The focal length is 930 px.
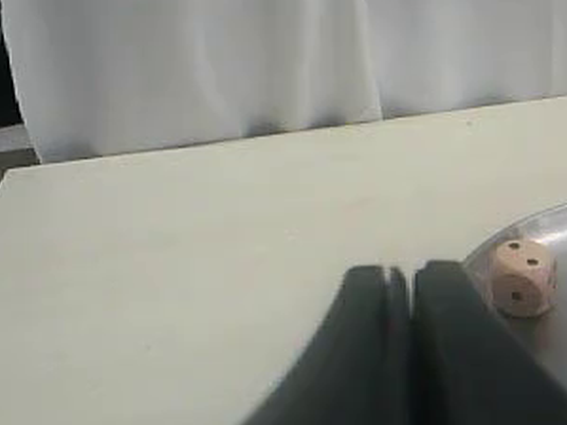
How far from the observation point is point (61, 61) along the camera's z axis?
66.2 cm

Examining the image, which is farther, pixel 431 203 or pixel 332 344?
pixel 431 203

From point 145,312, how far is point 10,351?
68mm

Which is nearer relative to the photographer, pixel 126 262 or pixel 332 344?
pixel 332 344

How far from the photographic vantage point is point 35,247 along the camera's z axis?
59.8 centimetres

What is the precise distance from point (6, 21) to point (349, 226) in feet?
0.903

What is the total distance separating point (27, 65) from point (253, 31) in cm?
15.4

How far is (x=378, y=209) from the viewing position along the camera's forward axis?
1.903 feet

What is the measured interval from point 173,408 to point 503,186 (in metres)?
0.254

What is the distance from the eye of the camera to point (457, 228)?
21.57 inches

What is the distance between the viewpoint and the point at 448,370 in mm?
90

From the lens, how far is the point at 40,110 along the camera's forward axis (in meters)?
0.684

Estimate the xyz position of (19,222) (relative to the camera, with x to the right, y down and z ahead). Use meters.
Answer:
(-0.165, 0.005, 0.626)

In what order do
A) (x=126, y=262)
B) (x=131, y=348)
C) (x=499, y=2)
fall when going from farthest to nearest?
1. (x=499, y=2)
2. (x=126, y=262)
3. (x=131, y=348)

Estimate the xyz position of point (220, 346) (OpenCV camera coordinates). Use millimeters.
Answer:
(-30, 67, 487)

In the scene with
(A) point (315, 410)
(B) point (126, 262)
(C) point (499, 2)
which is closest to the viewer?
(A) point (315, 410)

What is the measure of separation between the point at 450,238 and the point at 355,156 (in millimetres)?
129

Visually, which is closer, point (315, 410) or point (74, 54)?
point (315, 410)

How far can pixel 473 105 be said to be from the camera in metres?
0.695

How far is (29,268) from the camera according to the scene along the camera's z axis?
577 mm

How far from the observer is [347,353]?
0.093 metres

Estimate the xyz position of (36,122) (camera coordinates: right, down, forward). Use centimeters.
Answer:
(-17.3, -6.5, 69.0)

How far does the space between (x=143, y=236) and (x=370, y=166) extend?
155mm
